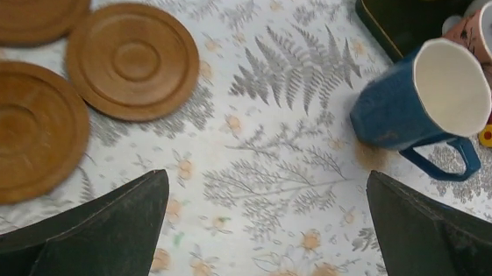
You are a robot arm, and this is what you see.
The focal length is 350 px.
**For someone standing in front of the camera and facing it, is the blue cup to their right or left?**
left

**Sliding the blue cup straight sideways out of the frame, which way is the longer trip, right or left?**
left

